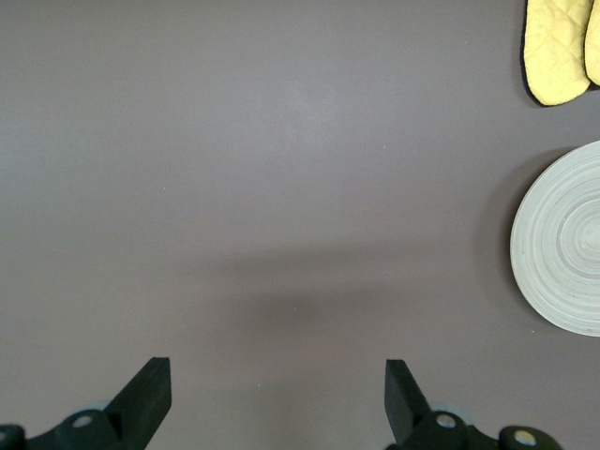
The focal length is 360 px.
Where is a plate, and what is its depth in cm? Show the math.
Pixel: (555, 236)
Opposite edges: (555, 161), (555, 323)
Apparent size = 323 - 161 = 162 px
True size ≈ 25.2 cm
Distance = focal length · true size / apparent size = 360 · 25.2 / 162 = 56.0 cm
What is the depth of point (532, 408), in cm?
61.2
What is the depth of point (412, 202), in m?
0.558
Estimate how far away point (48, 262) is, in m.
0.585
